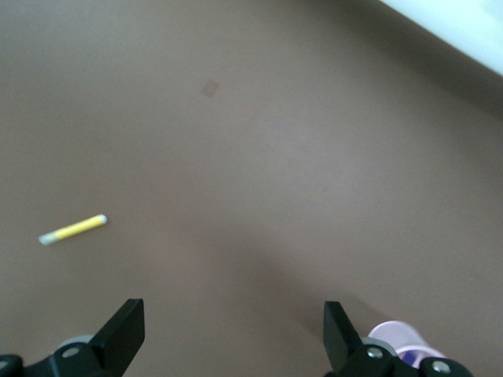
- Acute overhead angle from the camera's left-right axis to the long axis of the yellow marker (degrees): 18°
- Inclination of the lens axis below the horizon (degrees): 79°
